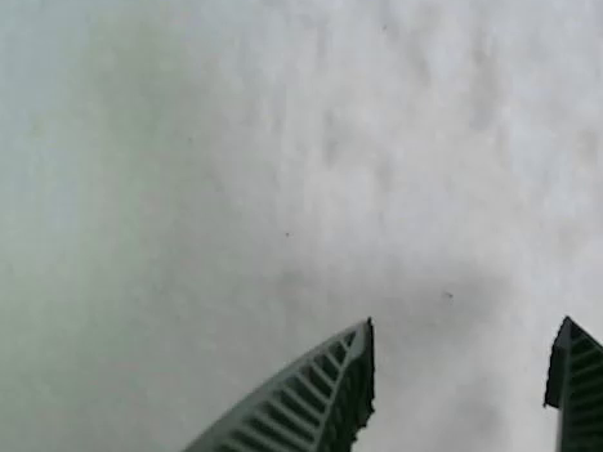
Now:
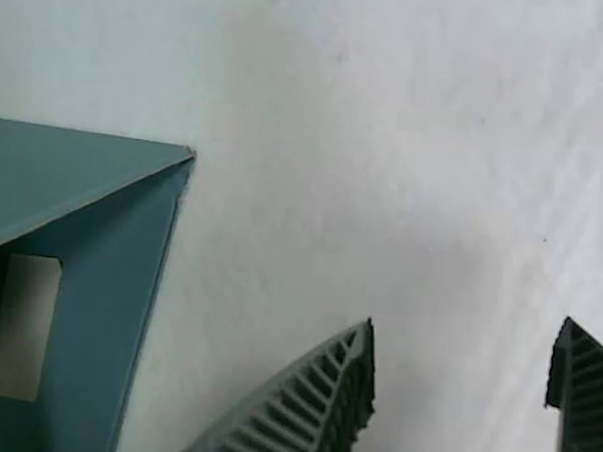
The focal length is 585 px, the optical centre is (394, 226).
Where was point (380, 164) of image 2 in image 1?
[115, 222]
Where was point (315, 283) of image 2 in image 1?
[101, 366]
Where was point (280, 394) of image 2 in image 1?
on the gripper
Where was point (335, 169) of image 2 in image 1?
[75, 245]
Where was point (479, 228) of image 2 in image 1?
[230, 247]
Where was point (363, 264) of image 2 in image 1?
[138, 328]
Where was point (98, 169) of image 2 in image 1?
out of view
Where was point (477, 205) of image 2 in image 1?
[219, 225]
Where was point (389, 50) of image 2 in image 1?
[78, 104]
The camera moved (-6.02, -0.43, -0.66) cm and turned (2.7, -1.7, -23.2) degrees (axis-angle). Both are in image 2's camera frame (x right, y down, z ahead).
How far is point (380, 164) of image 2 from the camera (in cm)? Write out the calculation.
Same point in image 1: (115, 222)
Lens distortion: small
Corrected for the turn = (115, 222) rotated by (-2.7, 1.7, 23.2) degrees = (155, 144)
Shift in x = 155 - 380 = -225 px
Pixels from centre = 155 - 394 = -239 px
Depth = (focal length · move right - pixels from centre · move ahead) / shift = (585 · (-6.02) - (-239) · (-0.66)) / (-225) = (-3521.7 - 157.74) / (-225) = -3679.44 / (-225) = 16.4 cm
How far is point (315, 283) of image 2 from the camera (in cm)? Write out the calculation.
Same point in image 1: (101, 366)
Lens distortion: small
Corrected for the turn = (101, 366) rotated by (-2.7, 1.7, 23.2) degrees = (83, 269)
Shift in x = 83 - 315 = -232 px
Pixels from centre = 83 - 394 = -311 px
Depth = (focal length · move right - pixels from centre · move ahead) / shift = (585 · (-6.02) - (-311) · (-0.66)) / (-232) = (-3521.7 - 205.26) / (-232) = -3726.96 / (-232) = 16.1 cm
